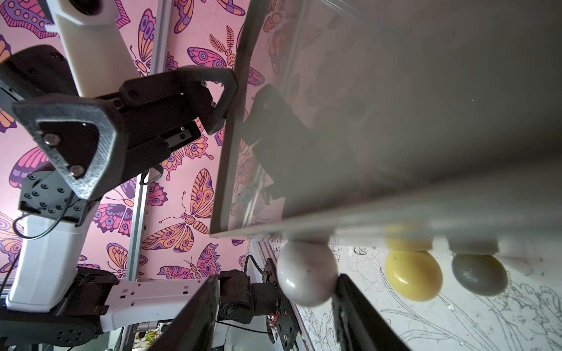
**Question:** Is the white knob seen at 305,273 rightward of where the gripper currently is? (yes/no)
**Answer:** yes

